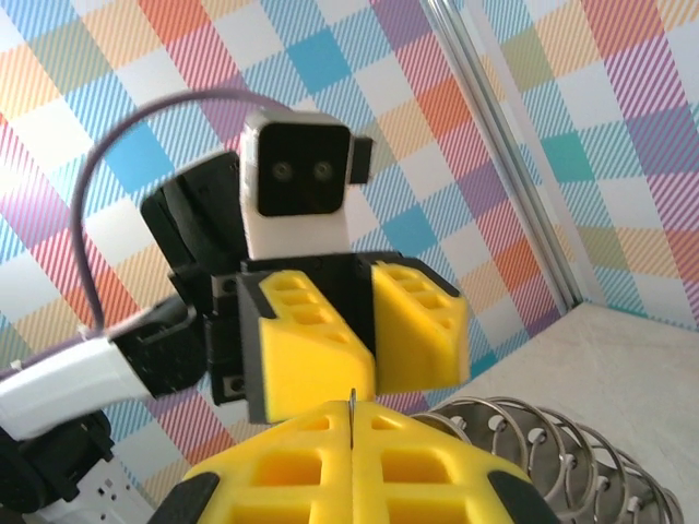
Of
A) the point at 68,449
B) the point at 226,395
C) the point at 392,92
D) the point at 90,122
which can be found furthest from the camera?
the point at 392,92

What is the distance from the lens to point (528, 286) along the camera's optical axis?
897 millimetres

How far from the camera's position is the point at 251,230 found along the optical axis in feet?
0.63

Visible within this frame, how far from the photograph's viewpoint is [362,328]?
7.87 inches

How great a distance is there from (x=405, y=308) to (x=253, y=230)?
77 millimetres

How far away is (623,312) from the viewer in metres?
0.80

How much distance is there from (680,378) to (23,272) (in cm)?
98.9

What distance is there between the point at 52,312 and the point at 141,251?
0.555 feet

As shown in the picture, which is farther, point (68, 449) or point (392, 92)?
point (392, 92)

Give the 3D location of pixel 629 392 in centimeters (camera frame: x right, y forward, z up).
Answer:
(40.7, 60.7, -18.4)

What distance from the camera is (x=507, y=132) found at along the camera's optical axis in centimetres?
81.2

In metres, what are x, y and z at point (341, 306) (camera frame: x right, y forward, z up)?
(-0.001, 0.202, -0.020)

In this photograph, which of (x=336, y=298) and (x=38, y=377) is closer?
(x=336, y=298)

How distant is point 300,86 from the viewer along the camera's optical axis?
74.2 cm

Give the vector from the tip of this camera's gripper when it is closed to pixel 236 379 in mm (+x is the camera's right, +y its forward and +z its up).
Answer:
(-51, 103, -18)

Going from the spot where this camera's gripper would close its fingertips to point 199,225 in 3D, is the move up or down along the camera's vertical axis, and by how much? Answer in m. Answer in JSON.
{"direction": "up", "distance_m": 0.057}

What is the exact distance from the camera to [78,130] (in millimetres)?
670

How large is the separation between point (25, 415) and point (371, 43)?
731mm

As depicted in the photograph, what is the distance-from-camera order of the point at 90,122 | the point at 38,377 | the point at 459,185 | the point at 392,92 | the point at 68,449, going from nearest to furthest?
the point at 38,377, the point at 68,449, the point at 90,122, the point at 392,92, the point at 459,185

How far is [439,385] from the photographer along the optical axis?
0.14 m

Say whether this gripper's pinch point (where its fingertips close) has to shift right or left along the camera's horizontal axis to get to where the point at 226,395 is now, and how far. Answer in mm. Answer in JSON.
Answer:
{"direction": "left", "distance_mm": 55}

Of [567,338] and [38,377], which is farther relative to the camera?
[567,338]

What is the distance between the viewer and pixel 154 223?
0.27 m

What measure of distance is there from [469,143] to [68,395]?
75.0 centimetres

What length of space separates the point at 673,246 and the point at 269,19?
728 millimetres

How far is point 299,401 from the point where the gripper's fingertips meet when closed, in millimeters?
39

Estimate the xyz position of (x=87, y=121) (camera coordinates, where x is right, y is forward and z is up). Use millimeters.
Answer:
(-405, 672, 224)
